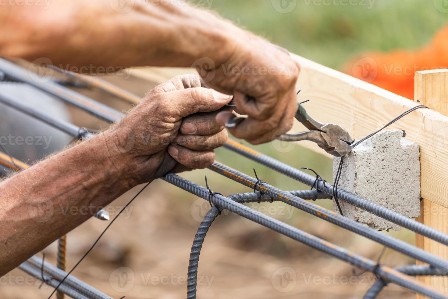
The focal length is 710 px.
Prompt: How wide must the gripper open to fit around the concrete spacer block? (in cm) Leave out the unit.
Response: 9.8

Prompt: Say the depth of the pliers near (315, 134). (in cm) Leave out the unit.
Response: 72.9

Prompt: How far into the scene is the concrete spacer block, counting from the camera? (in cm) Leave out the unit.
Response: 77.5

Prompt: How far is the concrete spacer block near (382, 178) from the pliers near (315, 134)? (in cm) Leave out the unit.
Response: 10.2

